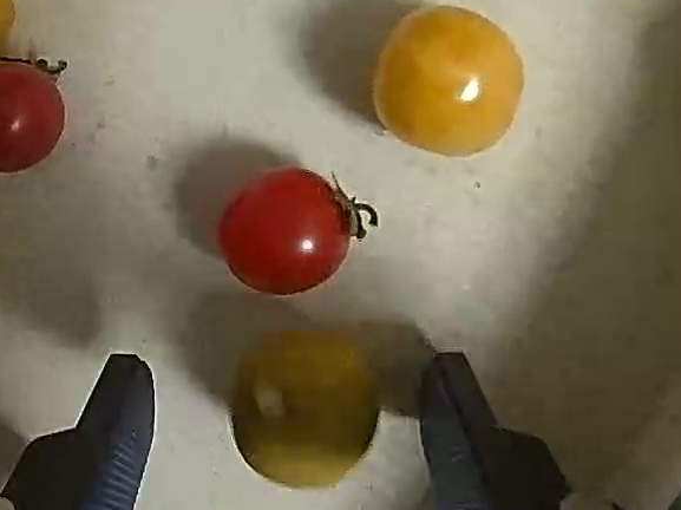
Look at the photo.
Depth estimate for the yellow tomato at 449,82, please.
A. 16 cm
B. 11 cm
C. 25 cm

B.

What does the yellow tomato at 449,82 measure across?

2 cm.

